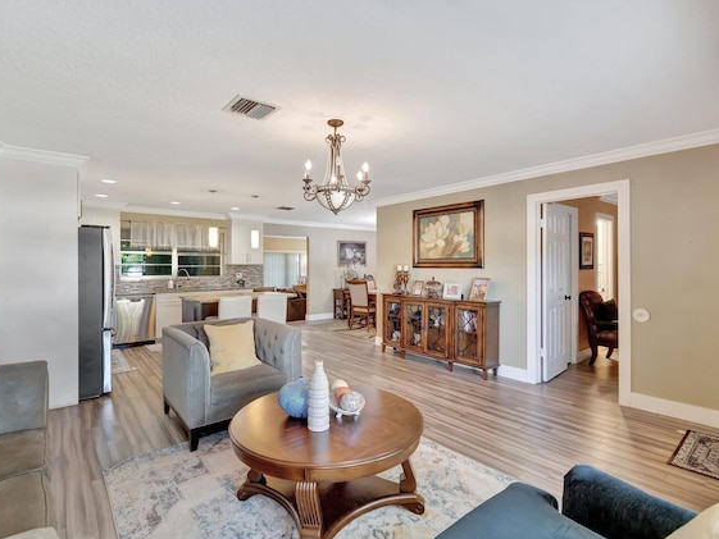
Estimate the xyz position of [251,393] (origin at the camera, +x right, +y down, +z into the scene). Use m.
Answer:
(-0.85, 0.98, 2.92)

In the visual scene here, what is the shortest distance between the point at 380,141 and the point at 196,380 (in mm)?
2422

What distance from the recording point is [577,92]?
7.78ft

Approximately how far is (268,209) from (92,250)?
144 inches

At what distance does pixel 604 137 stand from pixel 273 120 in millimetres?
2755

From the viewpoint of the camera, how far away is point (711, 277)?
126 inches

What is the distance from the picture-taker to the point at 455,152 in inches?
143

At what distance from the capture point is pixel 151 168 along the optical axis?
161 inches

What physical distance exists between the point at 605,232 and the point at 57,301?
24.7ft

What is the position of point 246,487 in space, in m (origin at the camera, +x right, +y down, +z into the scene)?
(-0.65, 1.25, 2.13)

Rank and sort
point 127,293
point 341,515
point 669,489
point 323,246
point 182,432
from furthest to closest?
point 323,246 > point 127,293 > point 182,432 > point 669,489 > point 341,515

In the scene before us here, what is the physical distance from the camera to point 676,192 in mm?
3344

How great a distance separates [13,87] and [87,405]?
2846 millimetres

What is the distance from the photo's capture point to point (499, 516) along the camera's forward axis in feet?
3.79

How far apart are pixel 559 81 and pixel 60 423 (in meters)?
4.57

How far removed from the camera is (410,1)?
5.04 feet

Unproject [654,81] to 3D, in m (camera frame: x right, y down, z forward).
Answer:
(1.74, -1.11, 2.24)

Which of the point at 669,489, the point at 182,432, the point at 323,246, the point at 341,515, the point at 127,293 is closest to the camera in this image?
the point at 341,515

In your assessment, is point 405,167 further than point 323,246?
No

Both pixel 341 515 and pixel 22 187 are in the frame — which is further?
pixel 22 187

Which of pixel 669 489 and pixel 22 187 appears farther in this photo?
pixel 22 187

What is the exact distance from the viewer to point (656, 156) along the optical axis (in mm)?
3435

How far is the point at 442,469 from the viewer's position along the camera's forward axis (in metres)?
2.49
